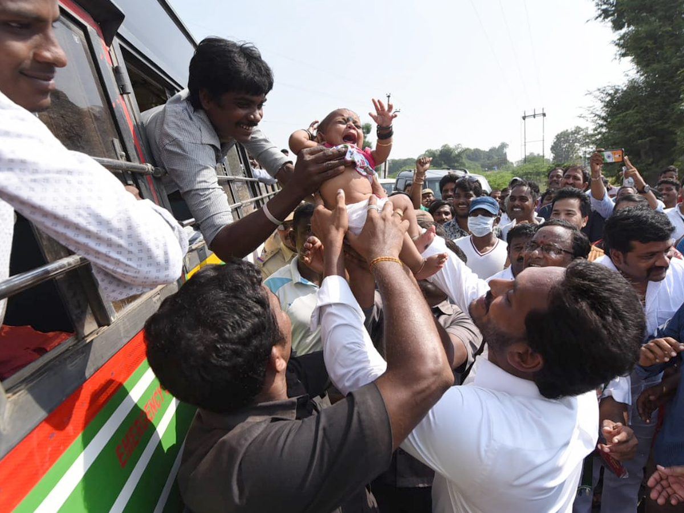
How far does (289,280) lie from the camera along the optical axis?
255cm

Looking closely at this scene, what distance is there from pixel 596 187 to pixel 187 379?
232 inches

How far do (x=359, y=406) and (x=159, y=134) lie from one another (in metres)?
1.58

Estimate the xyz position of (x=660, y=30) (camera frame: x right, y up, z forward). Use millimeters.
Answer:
(15168, 10769, 19141)

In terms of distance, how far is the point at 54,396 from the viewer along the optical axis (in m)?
0.98

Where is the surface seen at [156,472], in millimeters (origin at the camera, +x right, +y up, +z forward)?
(-592, -690, 1282)

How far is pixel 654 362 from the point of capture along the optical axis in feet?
6.91

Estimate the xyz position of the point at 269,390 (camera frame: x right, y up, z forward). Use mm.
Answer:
(-224, -414, 1238)

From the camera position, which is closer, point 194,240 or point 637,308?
point 637,308

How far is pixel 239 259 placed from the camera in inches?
55.4

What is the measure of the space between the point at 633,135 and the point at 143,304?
24909 millimetres

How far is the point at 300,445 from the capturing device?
0.97 metres

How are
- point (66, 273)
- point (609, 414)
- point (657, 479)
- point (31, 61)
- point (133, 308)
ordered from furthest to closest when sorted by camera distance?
point (609, 414) → point (657, 479) → point (133, 308) → point (66, 273) → point (31, 61)

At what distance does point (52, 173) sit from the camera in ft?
2.59

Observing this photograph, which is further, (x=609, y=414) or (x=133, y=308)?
(x=609, y=414)

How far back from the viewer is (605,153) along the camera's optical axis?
22.3ft

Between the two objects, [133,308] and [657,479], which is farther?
[657,479]

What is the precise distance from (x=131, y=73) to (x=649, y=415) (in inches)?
144

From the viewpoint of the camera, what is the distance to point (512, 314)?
4.81 feet

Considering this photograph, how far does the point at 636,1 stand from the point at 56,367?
2769 cm

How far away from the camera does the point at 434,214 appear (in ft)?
19.1

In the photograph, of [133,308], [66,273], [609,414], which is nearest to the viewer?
[66,273]

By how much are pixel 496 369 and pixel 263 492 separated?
37.5 inches
